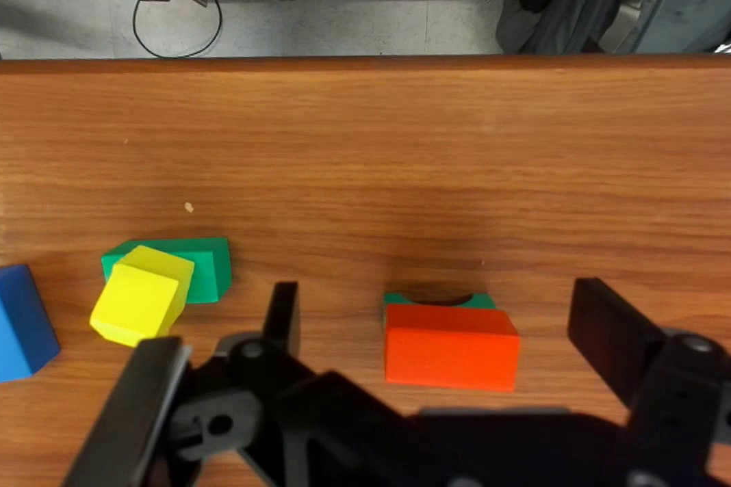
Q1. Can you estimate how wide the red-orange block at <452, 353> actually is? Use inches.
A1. Around 1.5 in

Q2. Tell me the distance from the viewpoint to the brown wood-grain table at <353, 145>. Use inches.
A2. Around 10.7 in

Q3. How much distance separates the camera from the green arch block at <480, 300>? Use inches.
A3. Around 11.2 in

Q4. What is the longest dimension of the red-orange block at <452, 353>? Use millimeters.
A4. Around 64 mm

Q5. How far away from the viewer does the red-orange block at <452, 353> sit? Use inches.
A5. Around 9.4 in

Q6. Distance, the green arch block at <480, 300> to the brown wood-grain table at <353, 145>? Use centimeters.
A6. Around 11.3 cm

